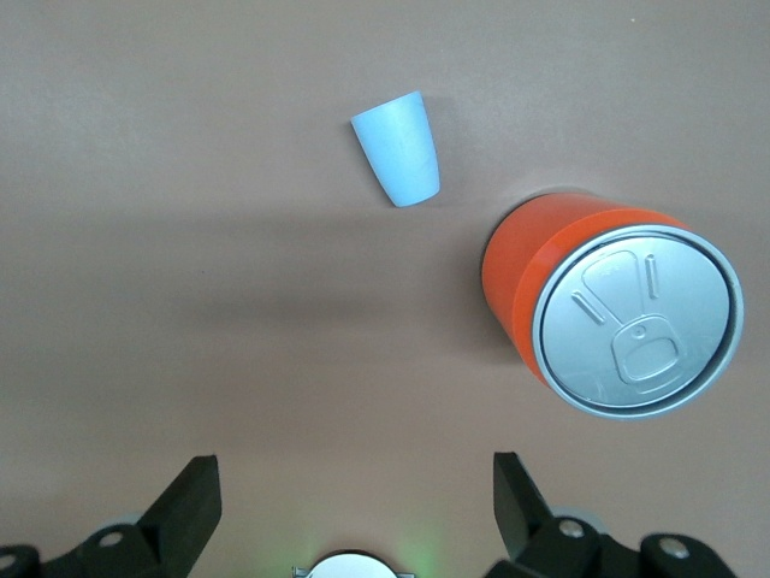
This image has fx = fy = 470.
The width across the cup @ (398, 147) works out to 2.8 inches.
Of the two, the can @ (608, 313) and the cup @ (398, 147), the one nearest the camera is the can.
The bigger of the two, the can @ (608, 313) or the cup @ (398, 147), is the can.
